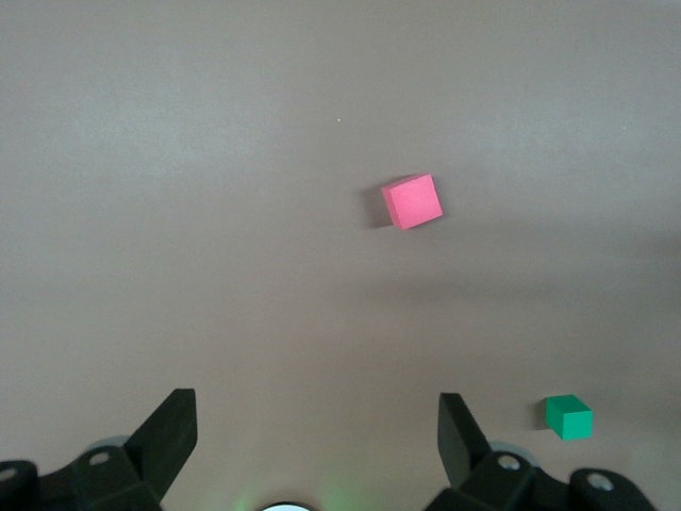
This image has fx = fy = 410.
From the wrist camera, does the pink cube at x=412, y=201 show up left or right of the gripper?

Hmm, right.

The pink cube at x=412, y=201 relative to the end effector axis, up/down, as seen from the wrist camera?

Offset is 10.6cm up.

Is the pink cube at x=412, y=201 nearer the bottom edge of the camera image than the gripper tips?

No.

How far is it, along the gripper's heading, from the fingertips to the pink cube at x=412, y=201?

About 40.3cm.

